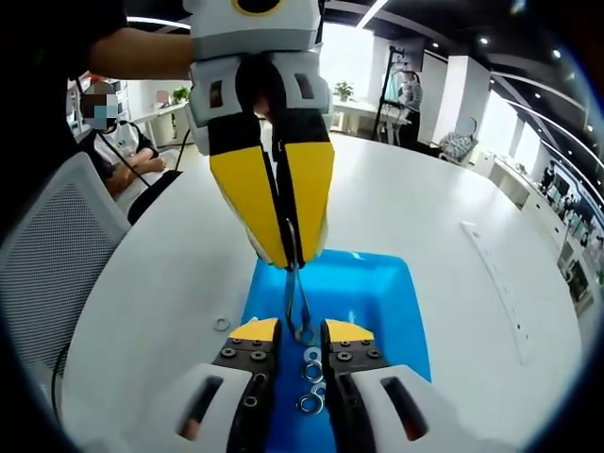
How far is the washer seen at [223, 324] from the container seen at [377, 293]?
Options: 7.4 cm | 14.5 cm | 28.5 cm
14.5 cm
How far away from the viewer does the container seen at [377, 293] sit?
Options: 17.5 cm | 9.1 cm
17.5 cm
How long would a straight line from the surface at [227, 185] to the surface at [472, 271] be?
Options: 21.5 cm | 14.1 cm | 32.7 cm | 9.3 cm
32.7 cm
Camera-to-surface at [227, 185] range?
Options: 13.1 cm | 9.3 cm | 4.7 cm | 6.6 cm
6.6 cm
The washer seen at [223, 324] and the surface at [472, 271]: which of them is farther from the lens?
Options: the washer seen at [223, 324] | the surface at [472, 271]
the surface at [472, 271]
